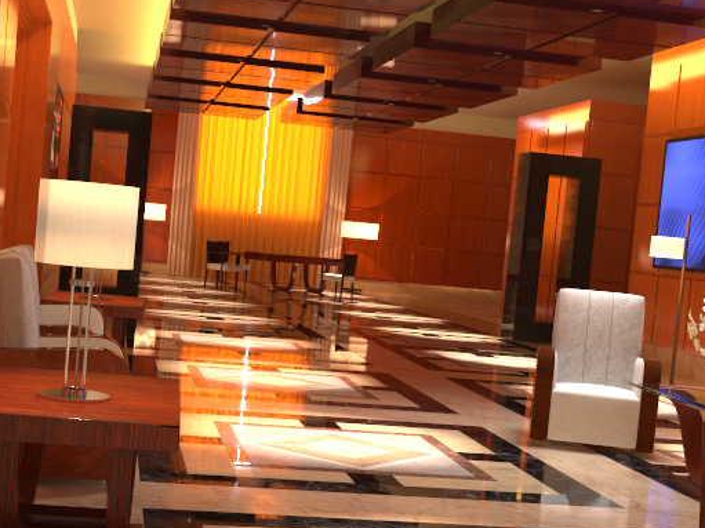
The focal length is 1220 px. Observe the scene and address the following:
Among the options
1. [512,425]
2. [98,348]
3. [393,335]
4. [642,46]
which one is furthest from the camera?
[393,335]

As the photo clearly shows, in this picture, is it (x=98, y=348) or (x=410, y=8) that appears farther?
(x=410, y=8)

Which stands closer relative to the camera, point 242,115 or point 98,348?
point 98,348

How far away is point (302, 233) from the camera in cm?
2728

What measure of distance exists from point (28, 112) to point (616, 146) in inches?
416

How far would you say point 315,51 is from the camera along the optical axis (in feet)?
47.1

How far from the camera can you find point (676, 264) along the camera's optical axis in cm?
1347

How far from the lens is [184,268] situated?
26668 millimetres

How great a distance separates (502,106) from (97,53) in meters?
8.51

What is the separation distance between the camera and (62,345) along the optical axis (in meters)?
5.68

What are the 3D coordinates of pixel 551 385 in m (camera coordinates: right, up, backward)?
(1.20, -0.74, -7.45)

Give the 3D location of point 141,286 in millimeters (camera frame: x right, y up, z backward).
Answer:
(-3683, -386, -21195)

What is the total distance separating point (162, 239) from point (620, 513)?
71.5 ft

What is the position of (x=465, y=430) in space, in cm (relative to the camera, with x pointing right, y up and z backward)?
(72, -107, -784)

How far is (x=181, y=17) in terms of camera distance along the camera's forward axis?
42.4ft

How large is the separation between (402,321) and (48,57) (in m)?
8.82

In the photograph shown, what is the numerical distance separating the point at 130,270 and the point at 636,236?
244 inches

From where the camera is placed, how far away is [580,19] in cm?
1108

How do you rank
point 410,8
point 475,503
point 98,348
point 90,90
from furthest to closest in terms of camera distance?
point 90,90, point 410,8, point 475,503, point 98,348

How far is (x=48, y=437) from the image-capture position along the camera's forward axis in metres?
3.71

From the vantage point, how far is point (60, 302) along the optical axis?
28.2 ft

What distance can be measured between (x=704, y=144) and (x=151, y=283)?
39.4ft
